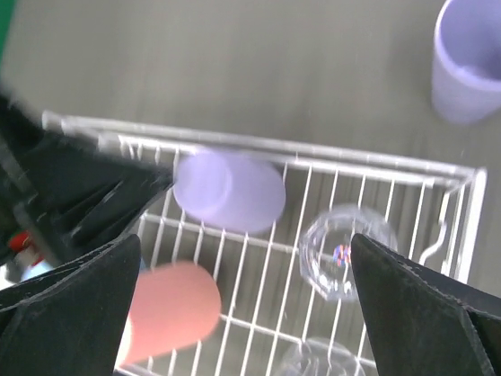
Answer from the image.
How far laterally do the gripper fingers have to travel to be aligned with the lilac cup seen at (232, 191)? Maybe 1.2 cm left.
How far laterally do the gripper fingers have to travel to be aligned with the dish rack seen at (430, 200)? Maybe 18.1 cm right.
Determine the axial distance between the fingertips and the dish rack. 14.0 cm.
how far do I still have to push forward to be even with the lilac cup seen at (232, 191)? Estimated 9.3 cm.
